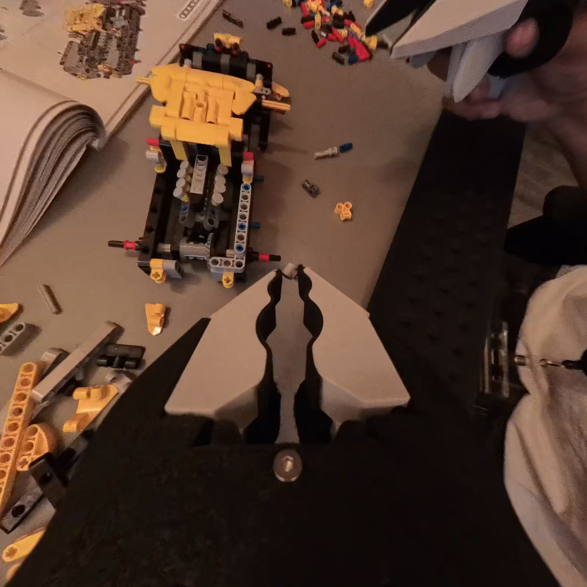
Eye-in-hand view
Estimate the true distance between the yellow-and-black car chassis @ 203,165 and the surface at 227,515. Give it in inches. 7.5 in.
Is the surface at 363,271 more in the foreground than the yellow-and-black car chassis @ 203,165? No.
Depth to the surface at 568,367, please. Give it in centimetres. 21.2 cm.
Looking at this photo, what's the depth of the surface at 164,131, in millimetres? 152 mm.
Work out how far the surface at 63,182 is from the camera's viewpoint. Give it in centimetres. 19.1 cm.
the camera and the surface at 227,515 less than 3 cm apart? No.
